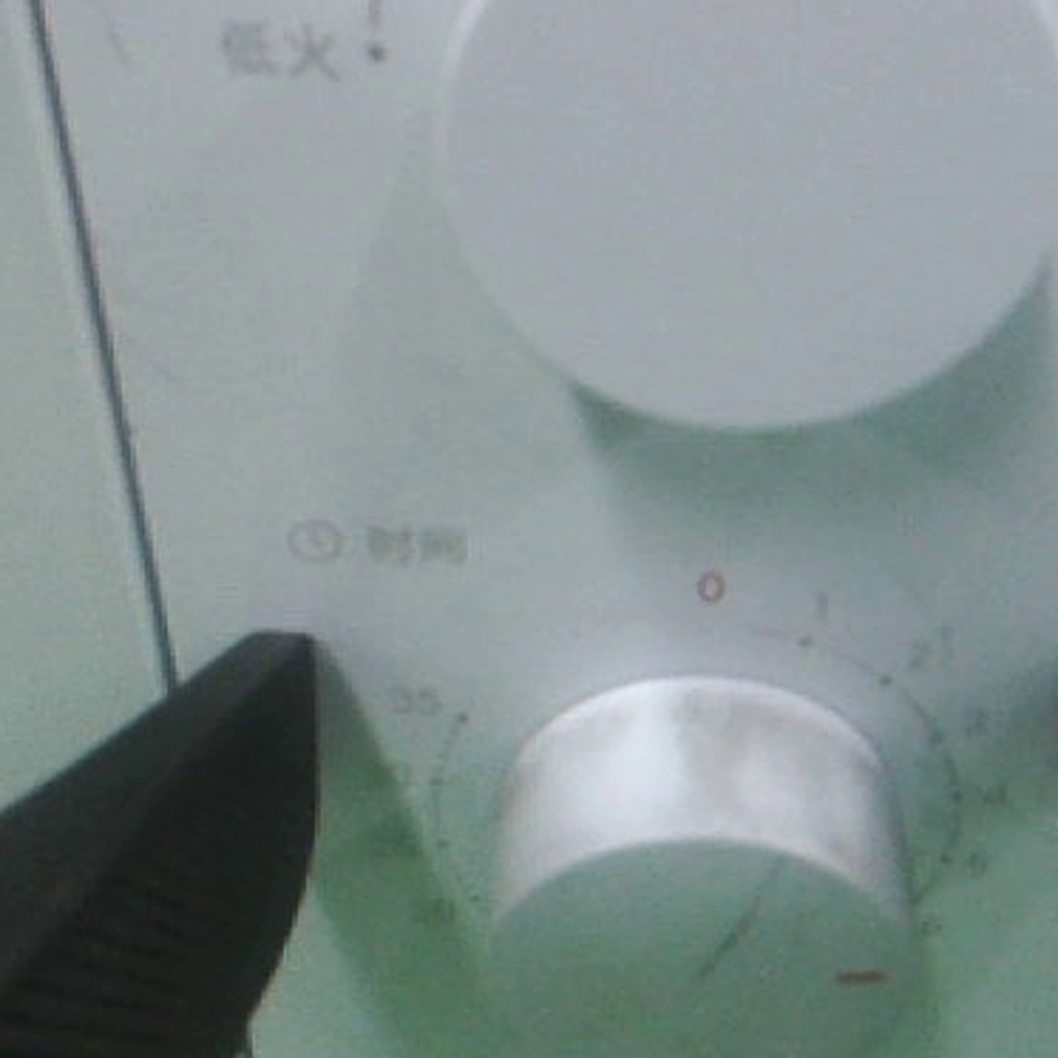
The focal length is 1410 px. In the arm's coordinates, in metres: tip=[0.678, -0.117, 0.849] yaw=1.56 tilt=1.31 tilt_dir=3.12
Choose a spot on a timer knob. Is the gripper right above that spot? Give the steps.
Timer knob: pixel (713, 863)
Going straight down, the gripper lands at: (717, 737)
Error right in the image ≈ 0.000 m
Error up in the image ≈ -0.010 m
Image right, in the arm's axes = (cos(yaw), sin(yaw)) = (cos(1.56), sin(1.56)) = (0.011, 1.000)
Image up, in the arm's axes = (-sin(yaw), cos(yaw)) = (-1.000, 0.011)
Move = error right · image right + error up · image up = 0.000 · (0.011, 1.000) + (-0.010) · (-1.000, 0.011) = (0.010, 0.000) m
Target = tip + move = (0.678, -0.117) + (0.010, 0.000) = (0.688, -0.117) m
Length of the move = √(0.010² + 0.000²) = 0.010 m
Lined up (within 0.02 m)? 0.010 < 0.02, so yes
